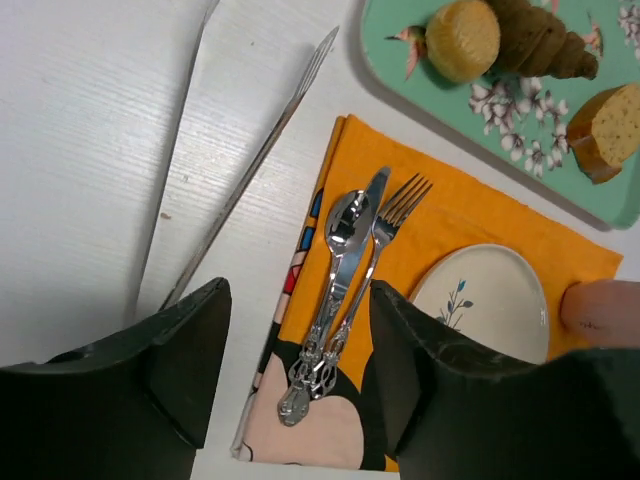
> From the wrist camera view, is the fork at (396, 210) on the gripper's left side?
no
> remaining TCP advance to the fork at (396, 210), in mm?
Approx. 159mm.
